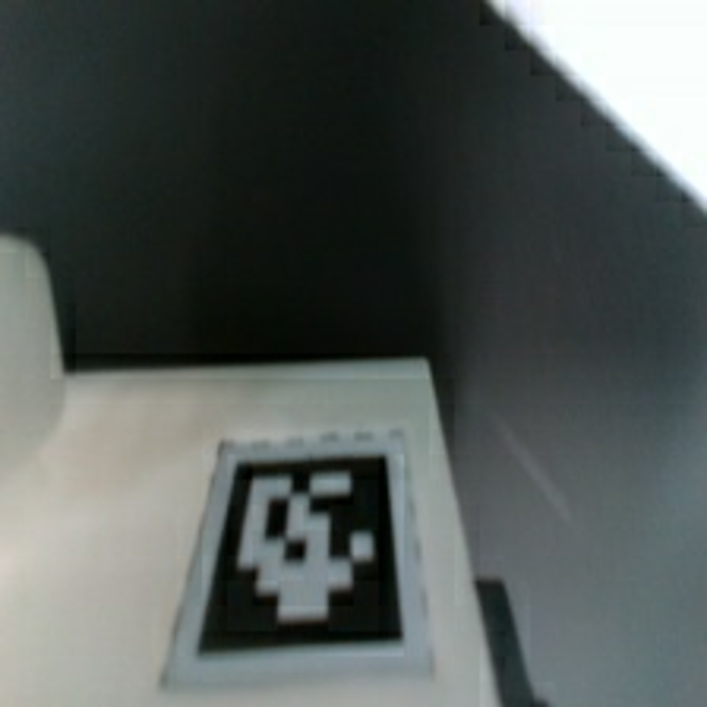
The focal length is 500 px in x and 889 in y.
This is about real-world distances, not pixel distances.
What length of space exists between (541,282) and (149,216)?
0.065 m

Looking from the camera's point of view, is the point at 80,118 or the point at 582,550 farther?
the point at 582,550

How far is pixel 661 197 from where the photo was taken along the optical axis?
0.264 ft

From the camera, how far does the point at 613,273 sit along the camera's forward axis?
84 millimetres

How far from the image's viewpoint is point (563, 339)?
0.284 feet

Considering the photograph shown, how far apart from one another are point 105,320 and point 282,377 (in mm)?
31

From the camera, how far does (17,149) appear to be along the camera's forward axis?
0.078m

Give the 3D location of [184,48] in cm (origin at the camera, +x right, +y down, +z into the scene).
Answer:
(-2.6, -2.5, 7.5)

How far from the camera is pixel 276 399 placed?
86mm

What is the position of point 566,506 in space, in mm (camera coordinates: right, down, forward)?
(39, 17, 95)

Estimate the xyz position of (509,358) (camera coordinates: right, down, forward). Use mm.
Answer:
(26, 1, 87)

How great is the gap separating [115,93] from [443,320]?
5.6 cm

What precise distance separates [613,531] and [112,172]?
9.7 centimetres

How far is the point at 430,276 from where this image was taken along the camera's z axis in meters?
0.084

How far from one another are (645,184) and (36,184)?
9.7 cm

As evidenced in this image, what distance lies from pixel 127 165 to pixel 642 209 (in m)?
0.082

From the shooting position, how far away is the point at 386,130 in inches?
3.06

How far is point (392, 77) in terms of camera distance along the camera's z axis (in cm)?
7.6

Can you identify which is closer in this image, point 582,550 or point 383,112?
point 383,112

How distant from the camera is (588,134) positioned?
0.256 ft
